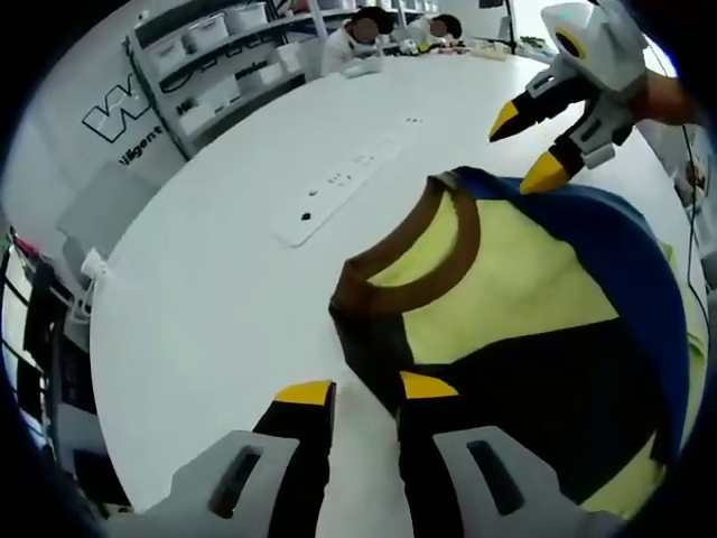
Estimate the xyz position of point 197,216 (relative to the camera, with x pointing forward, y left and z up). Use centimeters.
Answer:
(28.7, 24.6, 7.6)

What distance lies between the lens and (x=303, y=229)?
0.698 ft

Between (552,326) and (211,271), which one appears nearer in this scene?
(552,326)

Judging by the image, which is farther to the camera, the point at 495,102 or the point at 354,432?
the point at 495,102

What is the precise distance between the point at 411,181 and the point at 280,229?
0.14m

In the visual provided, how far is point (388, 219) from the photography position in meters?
0.20

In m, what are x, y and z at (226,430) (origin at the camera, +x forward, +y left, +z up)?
(0.123, 0.101, -0.120)

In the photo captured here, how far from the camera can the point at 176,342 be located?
17.5 cm

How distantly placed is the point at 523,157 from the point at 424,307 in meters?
0.23

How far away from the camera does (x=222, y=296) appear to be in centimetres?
19.2

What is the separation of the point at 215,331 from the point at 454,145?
32.0cm

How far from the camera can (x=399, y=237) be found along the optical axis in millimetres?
181

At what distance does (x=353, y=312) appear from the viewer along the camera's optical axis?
0.492 ft

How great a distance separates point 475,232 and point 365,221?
9.1 cm

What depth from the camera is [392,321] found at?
0.475 ft

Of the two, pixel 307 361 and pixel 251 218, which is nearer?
pixel 307 361

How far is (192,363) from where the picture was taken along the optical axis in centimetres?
15.9

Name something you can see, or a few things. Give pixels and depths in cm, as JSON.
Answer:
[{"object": "smooth white round counter", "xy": [225, 280], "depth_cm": 20.1}, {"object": "brown ribbed collar", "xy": [467, 246], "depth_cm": 16.3}]
